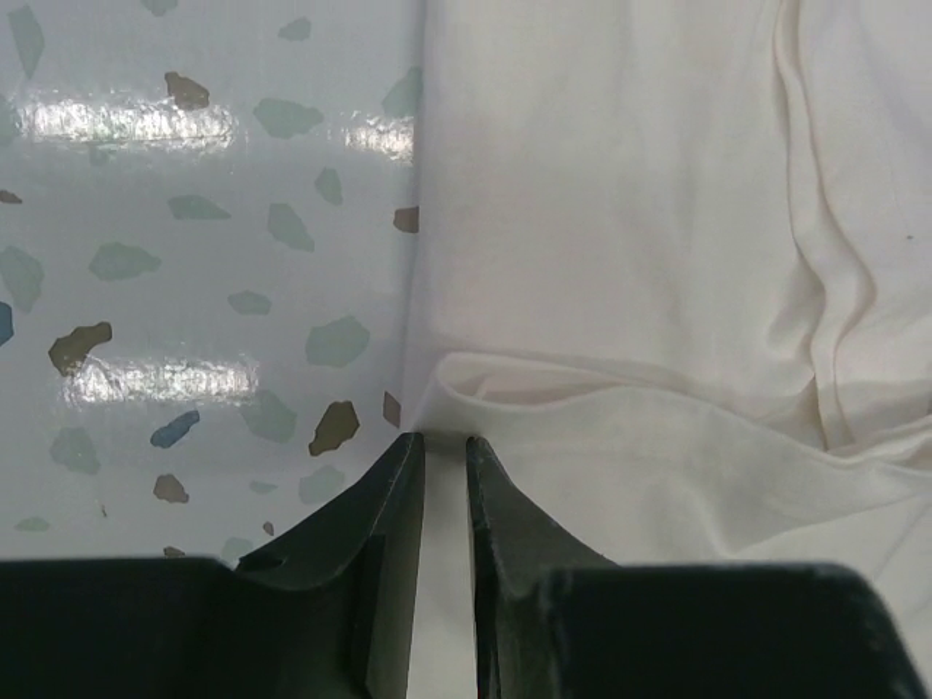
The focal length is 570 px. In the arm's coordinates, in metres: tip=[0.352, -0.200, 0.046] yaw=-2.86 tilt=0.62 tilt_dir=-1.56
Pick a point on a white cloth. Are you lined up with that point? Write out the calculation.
White cloth: at (677, 200)
Going straight down, the gripper lands at: (434, 422)
Offset right in the picture ~ 0.076 m
Offset up in the picture ~ 0.064 m
Picture right, in the arm's axes = (cos(yaw), sin(yaw)) = (cos(-2.86), sin(-2.86)) = (-0.961, -0.278)
Picture up, in the arm's axes = (-sin(yaw), cos(yaw)) = (0.278, -0.961)
Move = offset right * picture right + offset up * picture up = 0.076 * (-0.961, -0.278) + 0.064 * (0.278, -0.961) = (-0.055, -0.083) m
Target = tip + move = (0.352, -0.200) + (-0.055, -0.083) = (0.297, -0.283) m
Length of the move = sqrt((-0.055)**2 + (-0.083)**2) = 0.100 m
Lined up (within 0.02 m)? 0.100 >= 0.02, so no
